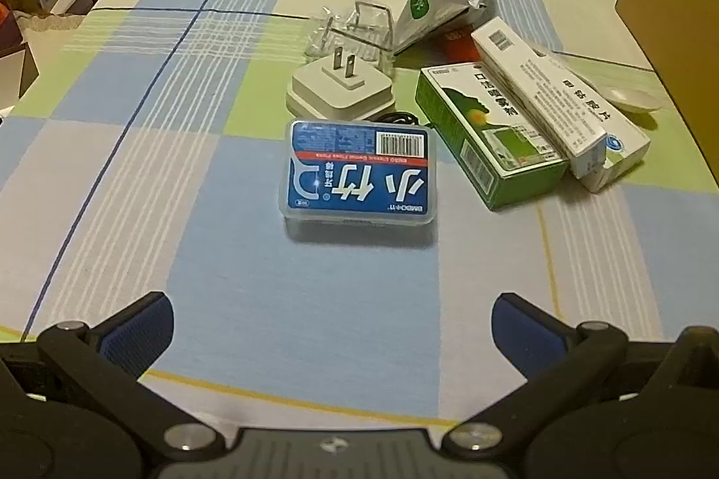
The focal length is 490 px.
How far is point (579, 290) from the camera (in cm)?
25.7
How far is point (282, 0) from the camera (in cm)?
45.9
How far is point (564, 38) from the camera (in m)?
0.452
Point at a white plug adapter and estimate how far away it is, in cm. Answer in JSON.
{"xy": [342, 88], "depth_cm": 32.4}
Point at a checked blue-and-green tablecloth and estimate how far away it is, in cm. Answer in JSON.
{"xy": [214, 127], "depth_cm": 33.3}
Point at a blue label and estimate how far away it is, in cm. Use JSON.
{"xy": [361, 180], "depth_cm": 25.8}
